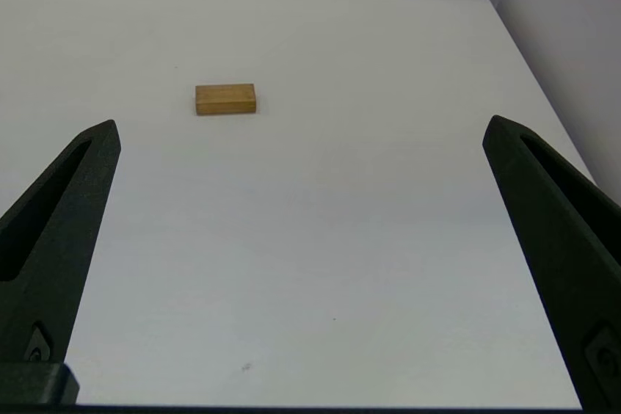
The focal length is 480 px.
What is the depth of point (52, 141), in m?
0.424
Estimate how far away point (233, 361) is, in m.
0.287
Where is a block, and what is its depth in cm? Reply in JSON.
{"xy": [221, 97], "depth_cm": 45.2}
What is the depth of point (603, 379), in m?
0.076
